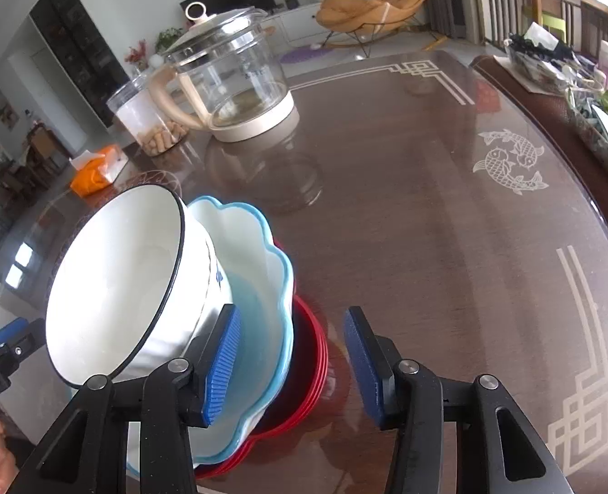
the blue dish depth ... 12.5 cm
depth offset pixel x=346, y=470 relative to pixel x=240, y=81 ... -19.7 cm
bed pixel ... Can't see any bed
